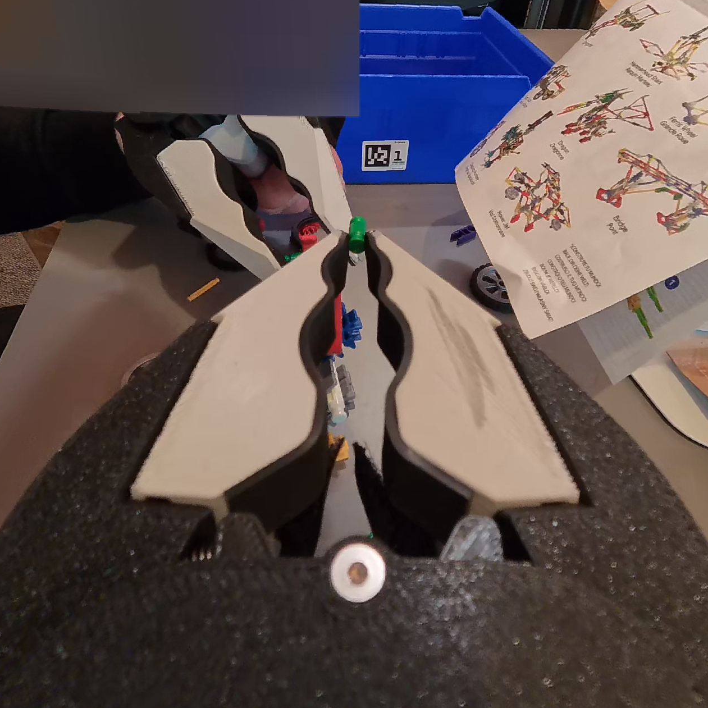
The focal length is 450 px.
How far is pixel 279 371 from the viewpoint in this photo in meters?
0.09

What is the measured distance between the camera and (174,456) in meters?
0.07

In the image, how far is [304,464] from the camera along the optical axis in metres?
0.07

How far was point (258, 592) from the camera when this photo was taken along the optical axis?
0.179 feet

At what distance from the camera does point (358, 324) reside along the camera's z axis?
0.626 feet

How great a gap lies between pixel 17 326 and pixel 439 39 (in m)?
0.49

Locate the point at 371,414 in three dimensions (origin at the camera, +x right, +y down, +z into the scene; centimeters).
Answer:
(1.1, 3.1, 26.0)

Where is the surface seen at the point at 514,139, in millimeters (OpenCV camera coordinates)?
(91, -122, 238)

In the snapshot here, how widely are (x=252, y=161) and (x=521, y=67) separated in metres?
0.31

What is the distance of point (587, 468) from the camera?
7.0 cm

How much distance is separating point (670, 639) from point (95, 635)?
0.201ft

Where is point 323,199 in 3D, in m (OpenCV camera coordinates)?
(-0.013, -0.068, 0.188)

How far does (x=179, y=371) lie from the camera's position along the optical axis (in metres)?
0.09

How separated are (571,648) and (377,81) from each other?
1.157 ft

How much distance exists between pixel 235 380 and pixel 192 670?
0.140 feet

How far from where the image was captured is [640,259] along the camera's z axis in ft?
0.56

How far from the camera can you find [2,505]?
0.23 m

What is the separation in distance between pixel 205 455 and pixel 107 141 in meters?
0.33
